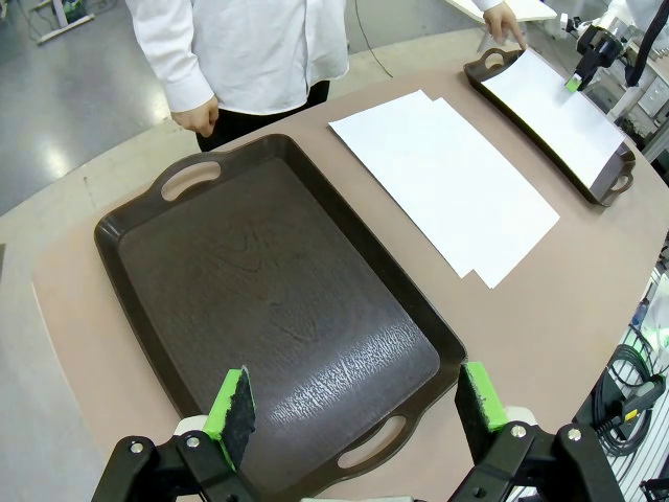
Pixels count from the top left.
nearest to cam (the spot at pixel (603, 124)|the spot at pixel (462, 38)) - the spot at pixel (603, 124)
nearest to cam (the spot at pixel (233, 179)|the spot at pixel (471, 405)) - the spot at pixel (471, 405)
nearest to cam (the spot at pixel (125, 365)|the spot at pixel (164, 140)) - the spot at pixel (125, 365)
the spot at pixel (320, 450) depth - 356 millimeters
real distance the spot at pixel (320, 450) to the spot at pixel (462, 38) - 2909 millimeters
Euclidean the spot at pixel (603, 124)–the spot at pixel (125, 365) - 1024 millimeters
